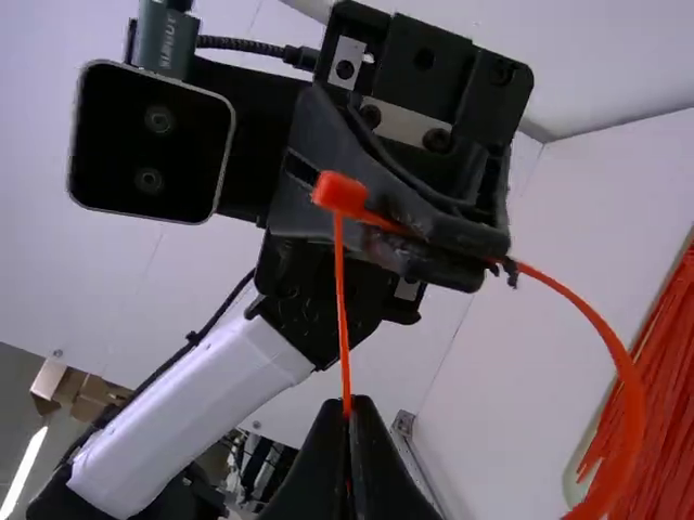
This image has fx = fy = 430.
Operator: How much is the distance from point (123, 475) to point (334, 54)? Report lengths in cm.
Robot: 28 centimetres
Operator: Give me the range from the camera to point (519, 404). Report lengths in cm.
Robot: 61 centimetres
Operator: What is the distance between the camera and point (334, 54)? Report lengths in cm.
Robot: 14 centimetres
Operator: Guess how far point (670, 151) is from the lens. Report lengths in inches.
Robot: 22 inches
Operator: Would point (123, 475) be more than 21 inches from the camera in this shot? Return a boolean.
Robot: False
